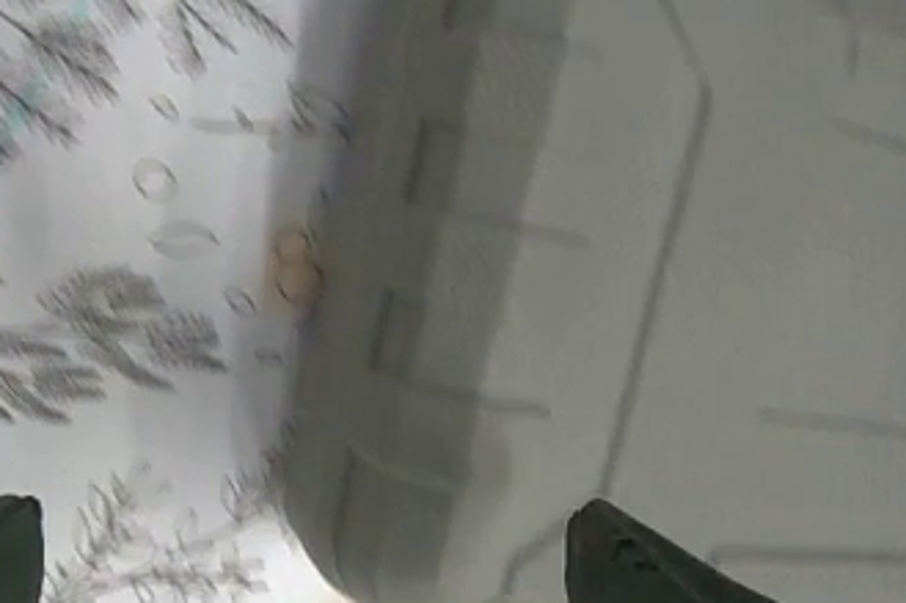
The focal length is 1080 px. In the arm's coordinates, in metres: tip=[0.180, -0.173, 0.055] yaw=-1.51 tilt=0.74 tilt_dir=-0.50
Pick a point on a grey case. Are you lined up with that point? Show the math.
Grey case: at (725, 243)
Going straight down, the gripper lands at: (184, 429)
Error right in the picture: about 0.074 m
Error up in the picture: about 0.035 m
Picture right, in the arm's axes = (cos(yaw), sin(yaw)) = (cos(-1.51), sin(-1.51)) = (0.061, -0.998)
Picture up, in the arm's axes = (-sin(yaw), cos(yaw)) = (0.998, 0.061)
Move = error right * picture right + error up * picture up = 0.074 * (0.061, -0.998) + 0.035 * (0.998, 0.061) = (0.039, -0.072) m
Goal = tip + move = (0.180, -0.173) + (0.039, -0.072) = (0.219, -0.245) m
Length of the move = sqrt(0.039^2 + (-0.072)^2) = 0.082 m
Lined up (within 0.02 m)? 0.082 >= 0.02, so no
